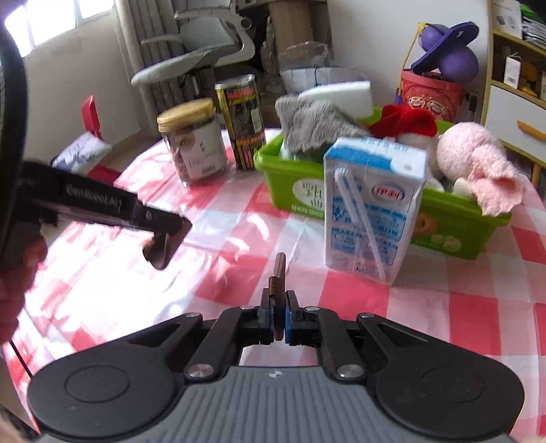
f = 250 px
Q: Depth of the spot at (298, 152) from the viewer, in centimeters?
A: Around 22.2 centimeters.
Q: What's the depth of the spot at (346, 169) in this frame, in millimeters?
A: Looks like 143 millimeters.
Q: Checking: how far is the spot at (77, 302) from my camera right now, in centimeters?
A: 22.2 centimeters, roughly.
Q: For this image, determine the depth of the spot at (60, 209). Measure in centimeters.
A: Its depth is about 9.5 centimeters.
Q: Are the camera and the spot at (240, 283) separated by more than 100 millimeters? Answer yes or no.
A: yes
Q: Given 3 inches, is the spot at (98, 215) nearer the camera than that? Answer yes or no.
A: no
